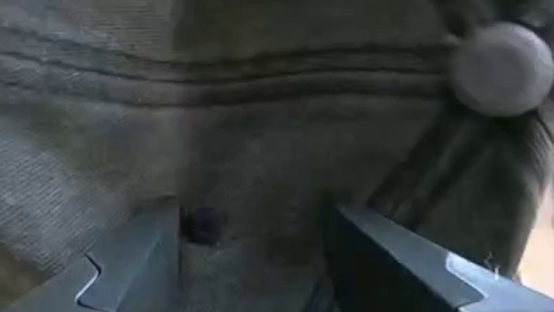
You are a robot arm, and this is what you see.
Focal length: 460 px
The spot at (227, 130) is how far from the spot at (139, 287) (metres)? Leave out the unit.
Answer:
0.048
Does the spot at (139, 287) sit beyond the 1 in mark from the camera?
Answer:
Yes.
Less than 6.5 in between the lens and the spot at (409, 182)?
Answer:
Yes.
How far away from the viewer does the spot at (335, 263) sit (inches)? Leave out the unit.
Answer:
4.0
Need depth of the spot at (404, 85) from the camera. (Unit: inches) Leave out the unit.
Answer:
4.2
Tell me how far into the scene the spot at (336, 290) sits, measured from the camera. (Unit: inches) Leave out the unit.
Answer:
4.0
